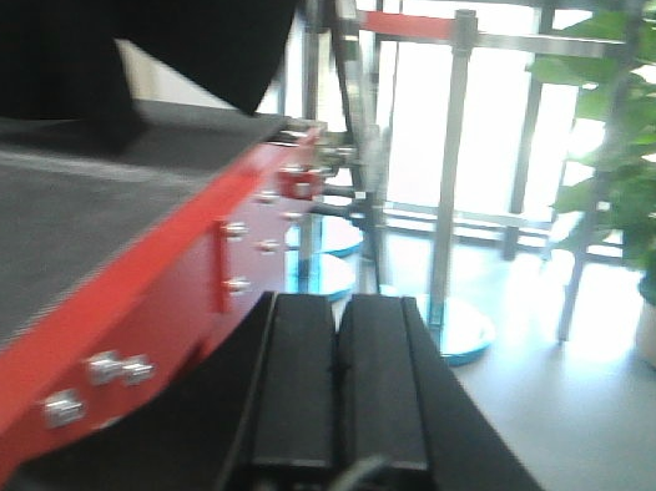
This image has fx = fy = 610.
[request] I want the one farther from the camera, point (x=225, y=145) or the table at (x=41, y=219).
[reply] point (x=225, y=145)
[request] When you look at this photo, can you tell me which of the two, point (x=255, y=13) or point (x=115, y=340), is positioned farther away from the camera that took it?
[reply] point (x=255, y=13)
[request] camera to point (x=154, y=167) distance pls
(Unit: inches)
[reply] 23.8
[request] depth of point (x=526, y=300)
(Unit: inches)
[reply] 67.7
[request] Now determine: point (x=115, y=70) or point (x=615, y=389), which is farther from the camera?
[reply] point (x=615, y=389)
